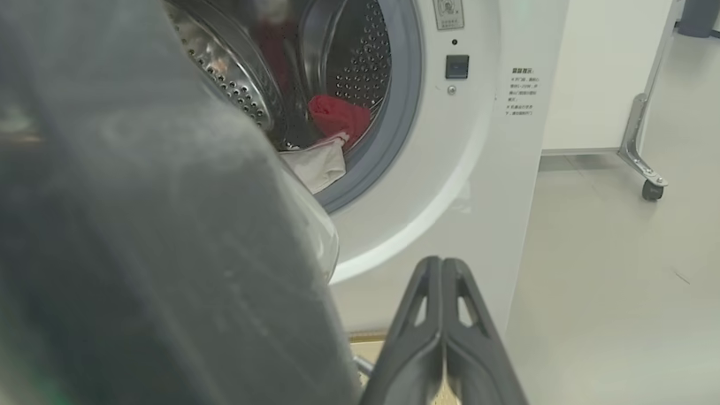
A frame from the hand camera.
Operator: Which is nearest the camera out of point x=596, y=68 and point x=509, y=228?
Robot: Point x=509, y=228 is in front.
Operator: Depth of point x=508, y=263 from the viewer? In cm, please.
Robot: Its depth is about 47.4 cm.
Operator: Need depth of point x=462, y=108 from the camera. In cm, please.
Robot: That's 39.2 cm.
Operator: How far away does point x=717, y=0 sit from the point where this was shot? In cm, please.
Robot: About 220.5 cm from the camera.
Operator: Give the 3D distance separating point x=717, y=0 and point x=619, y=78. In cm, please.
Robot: ~211.6 cm
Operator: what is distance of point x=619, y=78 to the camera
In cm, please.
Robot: 93.7 cm from the camera.
